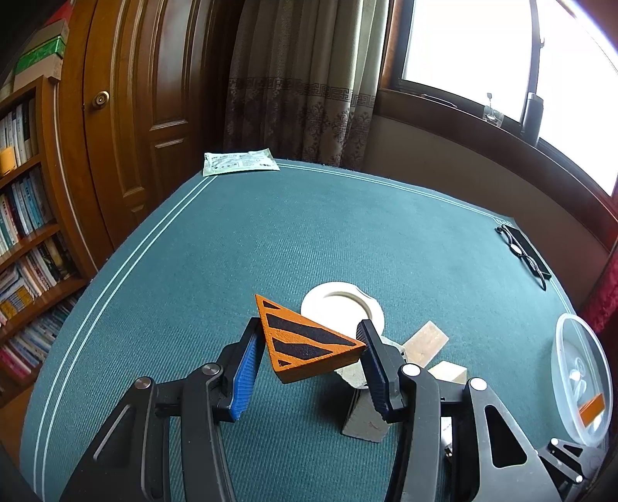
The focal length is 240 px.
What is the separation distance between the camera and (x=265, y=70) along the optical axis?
2.195ft

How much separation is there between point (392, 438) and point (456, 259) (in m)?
0.258

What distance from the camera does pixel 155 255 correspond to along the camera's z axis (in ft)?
0.736

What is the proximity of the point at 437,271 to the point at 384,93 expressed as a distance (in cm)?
74.2

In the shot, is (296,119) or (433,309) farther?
(296,119)

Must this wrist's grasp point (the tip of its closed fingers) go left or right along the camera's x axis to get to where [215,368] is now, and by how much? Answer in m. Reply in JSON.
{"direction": "left", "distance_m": 0.034}

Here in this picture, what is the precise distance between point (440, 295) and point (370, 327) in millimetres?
174

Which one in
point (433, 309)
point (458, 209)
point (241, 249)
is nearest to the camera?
point (433, 309)

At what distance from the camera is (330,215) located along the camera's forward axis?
1.066ft

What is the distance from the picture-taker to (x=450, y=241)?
32.4 centimetres

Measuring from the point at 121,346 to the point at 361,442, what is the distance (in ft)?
0.651

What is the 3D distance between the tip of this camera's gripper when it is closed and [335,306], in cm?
6.0

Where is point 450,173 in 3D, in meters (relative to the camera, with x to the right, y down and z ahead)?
(0.468, -0.295, 0.654)

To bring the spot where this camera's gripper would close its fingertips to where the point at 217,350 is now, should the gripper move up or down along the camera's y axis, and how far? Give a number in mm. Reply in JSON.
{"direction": "down", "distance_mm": 33}

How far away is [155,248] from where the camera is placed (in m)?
0.233

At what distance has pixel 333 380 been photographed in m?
0.158

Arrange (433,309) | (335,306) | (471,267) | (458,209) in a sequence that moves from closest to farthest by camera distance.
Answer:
1. (335,306)
2. (433,309)
3. (471,267)
4. (458,209)

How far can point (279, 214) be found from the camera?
310 mm

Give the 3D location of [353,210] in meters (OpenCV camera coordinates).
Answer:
(0.066, -0.077, 0.346)

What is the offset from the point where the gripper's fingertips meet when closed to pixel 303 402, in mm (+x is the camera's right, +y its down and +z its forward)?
(-4, 62, 13)

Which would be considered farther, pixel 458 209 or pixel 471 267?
pixel 458 209

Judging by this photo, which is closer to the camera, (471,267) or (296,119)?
(471,267)

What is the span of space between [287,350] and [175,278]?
16.8cm

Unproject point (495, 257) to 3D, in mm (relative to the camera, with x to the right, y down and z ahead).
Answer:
(318, -7, 316)

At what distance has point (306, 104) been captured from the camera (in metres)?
0.729

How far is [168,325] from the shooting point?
0.169 meters

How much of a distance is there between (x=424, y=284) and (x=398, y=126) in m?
0.699
